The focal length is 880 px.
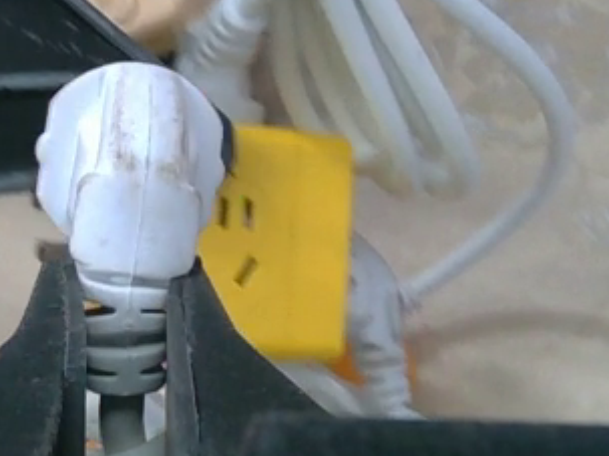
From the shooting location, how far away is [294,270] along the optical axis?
217mm

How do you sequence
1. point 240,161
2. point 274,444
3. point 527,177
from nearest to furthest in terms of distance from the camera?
point 274,444 → point 240,161 → point 527,177

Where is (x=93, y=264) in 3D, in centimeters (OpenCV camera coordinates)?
(-3.2, 0.6, 13.0)

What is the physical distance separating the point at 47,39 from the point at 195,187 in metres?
0.070

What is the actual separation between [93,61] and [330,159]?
0.064m

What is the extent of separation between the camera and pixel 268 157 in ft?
0.707

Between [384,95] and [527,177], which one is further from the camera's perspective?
[527,177]

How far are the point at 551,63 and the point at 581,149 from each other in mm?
44

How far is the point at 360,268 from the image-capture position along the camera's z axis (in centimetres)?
23.9

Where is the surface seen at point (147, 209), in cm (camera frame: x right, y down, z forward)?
(-2.4, -0.3, 13.2)

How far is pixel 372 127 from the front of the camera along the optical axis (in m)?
0.214

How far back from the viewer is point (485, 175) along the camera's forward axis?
36.0 centimetres

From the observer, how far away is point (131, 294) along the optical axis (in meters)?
0.129

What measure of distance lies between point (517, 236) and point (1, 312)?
8.70 inches

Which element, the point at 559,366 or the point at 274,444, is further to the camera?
the point at 559,366

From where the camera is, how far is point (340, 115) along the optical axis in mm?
217

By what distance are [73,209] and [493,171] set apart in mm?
252

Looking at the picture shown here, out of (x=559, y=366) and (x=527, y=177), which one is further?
(x=527, y=177)

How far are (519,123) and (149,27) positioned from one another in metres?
0.154

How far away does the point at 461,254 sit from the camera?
33.4 centimetres

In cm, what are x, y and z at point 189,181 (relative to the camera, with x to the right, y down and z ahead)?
(-1.9, -0.7, 14.0)

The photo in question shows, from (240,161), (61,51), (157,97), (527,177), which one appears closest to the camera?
(157,97)

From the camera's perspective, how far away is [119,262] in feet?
0.426
